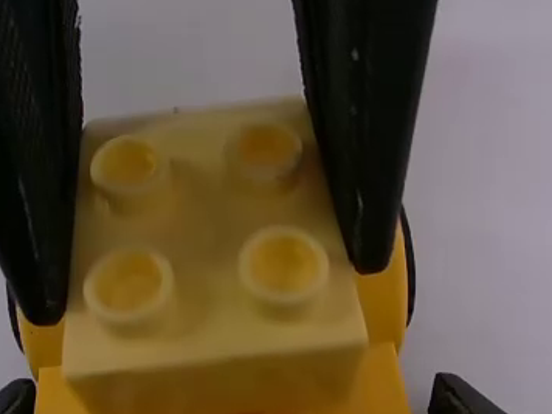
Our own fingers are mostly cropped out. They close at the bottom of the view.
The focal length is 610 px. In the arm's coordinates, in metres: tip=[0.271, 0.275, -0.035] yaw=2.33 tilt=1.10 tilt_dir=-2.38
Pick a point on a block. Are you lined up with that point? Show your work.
Block: at (211, 307)
Spot straight below the gripper: (237, 413)
Offset right in the image ≈ -0.003 m
Offset up in the image ≈ 0.003 m
Image right, in the arm's axes = (cos(yaw), sin(yaw)) = (cos(2.33), sin(2.33)) = (-0.688, 0.725)
Image up, in the arm's axes = (-sin(yaw), cos(yaw)) = (-0.725, -0.688)
Move = offset right × image right + offset up × image up = -0.003 × (-0.688, 0.725) + 0.003 × (-0.725, -0.688) = (0.000, -0.004) m
Goal = tip + move = (0.271, 0.275) + (0.000, -0.004) = (0.271, 0.271) m
Distance to move = √(0.000² + (-0.004)²) = 0.004 m
Lined up (within 0.02 m)? 0.004 < 0.02, so yes
